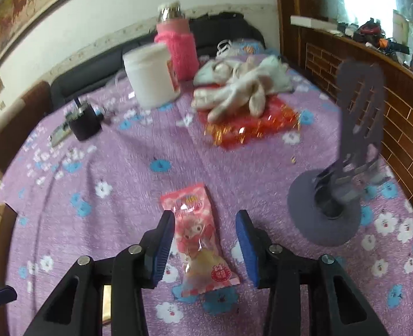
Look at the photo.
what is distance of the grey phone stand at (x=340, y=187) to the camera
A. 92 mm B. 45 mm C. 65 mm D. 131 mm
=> A
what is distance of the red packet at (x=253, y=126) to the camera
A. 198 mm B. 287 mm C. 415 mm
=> A
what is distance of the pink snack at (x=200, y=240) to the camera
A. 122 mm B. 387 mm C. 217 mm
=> A
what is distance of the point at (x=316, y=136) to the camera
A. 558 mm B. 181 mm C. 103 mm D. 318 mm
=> B
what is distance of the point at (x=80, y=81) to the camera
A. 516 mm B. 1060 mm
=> B
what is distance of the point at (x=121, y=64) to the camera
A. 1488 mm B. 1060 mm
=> B
